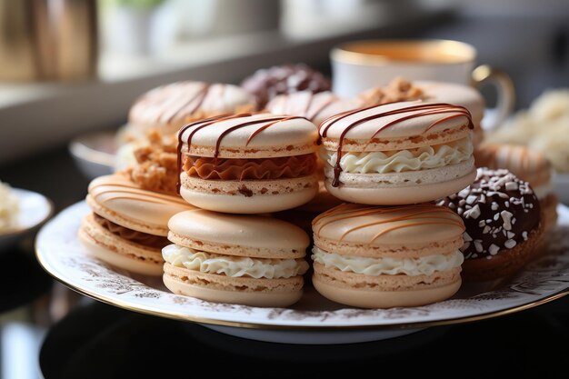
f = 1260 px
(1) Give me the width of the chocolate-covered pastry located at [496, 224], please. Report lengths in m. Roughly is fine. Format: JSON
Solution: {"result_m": 0.04}
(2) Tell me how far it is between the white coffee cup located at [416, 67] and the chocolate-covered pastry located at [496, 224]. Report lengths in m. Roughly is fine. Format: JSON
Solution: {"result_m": 0.13}
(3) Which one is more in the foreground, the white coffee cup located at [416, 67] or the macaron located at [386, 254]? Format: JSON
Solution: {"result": "macaron"}
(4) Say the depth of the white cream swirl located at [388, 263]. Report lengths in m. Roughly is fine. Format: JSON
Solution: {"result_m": 0.41}
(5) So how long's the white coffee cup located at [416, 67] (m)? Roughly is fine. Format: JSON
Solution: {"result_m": 0.09}
